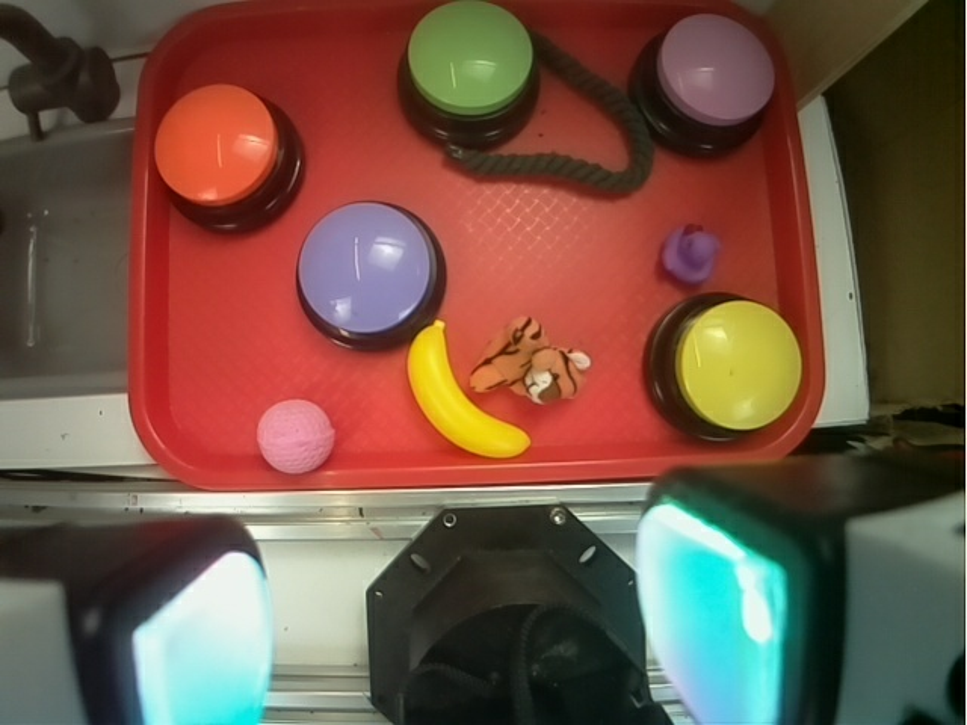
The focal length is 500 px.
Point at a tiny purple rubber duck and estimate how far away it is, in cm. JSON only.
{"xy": [689, 249], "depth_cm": 28.1}
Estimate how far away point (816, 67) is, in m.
0.268
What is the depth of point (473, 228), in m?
0.301
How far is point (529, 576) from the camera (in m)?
0.239
